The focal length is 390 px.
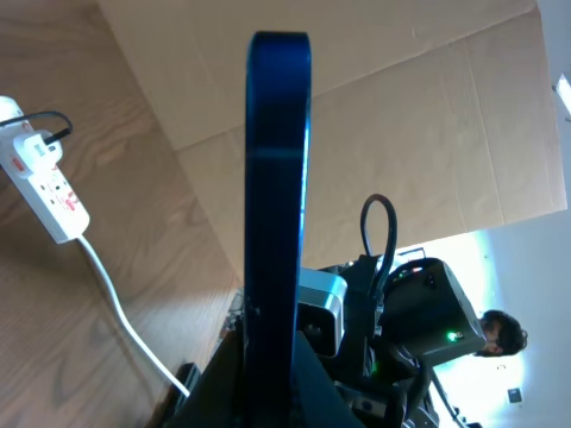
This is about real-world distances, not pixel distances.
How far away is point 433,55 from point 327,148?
266 millimetres

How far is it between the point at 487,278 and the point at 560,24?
2297 millimetres

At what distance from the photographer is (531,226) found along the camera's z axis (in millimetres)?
3633

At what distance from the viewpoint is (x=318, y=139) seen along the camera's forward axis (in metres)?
0.839

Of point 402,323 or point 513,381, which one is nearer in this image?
point 402,323

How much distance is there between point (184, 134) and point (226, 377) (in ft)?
2.896

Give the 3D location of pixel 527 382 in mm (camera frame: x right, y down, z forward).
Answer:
(2677, 1866, 4367)

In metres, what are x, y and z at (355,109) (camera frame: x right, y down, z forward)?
(0.141, -0.213, 0.797)

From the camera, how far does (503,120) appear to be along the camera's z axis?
759 mm

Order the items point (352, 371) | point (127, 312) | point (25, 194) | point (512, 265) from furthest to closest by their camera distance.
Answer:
point (512, 265)
point (127, 312)
point (25, 194)
point (352, 371)

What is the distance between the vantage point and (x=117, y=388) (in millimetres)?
551

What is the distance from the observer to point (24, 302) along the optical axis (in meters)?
0.455

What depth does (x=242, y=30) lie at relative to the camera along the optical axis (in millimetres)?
765

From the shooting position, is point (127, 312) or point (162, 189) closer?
point (127, 312)

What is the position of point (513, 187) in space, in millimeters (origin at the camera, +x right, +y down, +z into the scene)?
(473, -56, 822)

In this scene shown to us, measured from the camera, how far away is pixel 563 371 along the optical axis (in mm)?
4222

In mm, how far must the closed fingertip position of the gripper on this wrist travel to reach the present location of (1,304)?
470

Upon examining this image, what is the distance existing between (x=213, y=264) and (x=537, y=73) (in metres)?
0.769

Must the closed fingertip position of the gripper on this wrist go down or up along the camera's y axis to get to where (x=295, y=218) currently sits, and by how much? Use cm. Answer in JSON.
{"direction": "up", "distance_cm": 3.3}

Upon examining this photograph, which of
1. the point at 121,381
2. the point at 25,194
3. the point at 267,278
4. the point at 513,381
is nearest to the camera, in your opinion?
the point at 267,278

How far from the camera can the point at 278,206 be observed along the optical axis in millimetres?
60

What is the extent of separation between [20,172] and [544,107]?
869 millimetres

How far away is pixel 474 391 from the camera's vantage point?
454.7 centimetres

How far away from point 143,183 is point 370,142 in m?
0.476

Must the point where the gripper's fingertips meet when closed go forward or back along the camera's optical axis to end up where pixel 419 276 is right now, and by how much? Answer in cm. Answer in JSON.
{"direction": "forward", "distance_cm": 17.7}

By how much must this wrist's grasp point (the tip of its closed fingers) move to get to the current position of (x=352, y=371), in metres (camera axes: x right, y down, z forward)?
(0.048, 0.067, 0.153)

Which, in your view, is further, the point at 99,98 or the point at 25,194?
the point at 99,98
